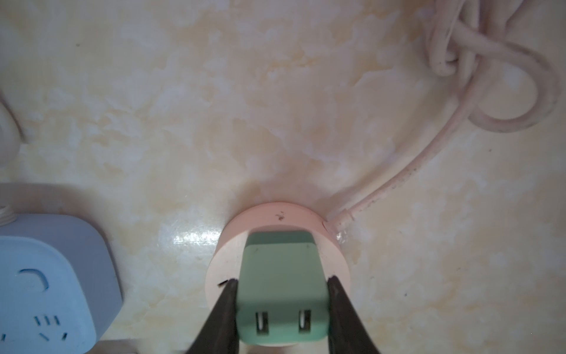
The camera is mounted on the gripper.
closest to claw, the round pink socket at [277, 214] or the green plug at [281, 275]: green plug
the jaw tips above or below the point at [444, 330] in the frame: above
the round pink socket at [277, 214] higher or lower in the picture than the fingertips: higher
